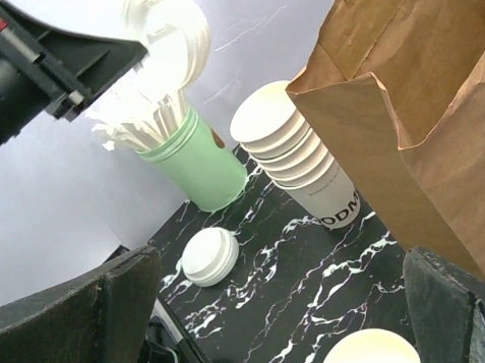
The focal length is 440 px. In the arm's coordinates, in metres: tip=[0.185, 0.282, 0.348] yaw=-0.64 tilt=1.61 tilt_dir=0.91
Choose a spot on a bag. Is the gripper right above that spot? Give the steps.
Bag: pixel (482, 107)
Spot straight below the gripper: below the image
Error right in the image: about 0.082 m
Error up in the image: about 0.081 m
Image right, in the arm's axes = (cos(yaw), sin(yaw)) = (cos(-0.64), sin(-0.64)) = (0.802, -0.597)
Image up, in the arm's axes = (-sin(yaw), cos(yaw)) = (0.597, 0.802)
Move = error right * image right + error up * image up = 0.082 * (0.802, -0.597) + 0.081 * (0.597, 0.802) = (0.114, 0.016) m
Target = tip + move = (0.185, 0.282) + (0.114, 0.016) = (0.299, 0.298) m
Length of the move = sqrt(0.114^2 + 0.016^2) = 0.115 m
Lined up (within 0.02 m)? 0.115 >= 0.02, so no
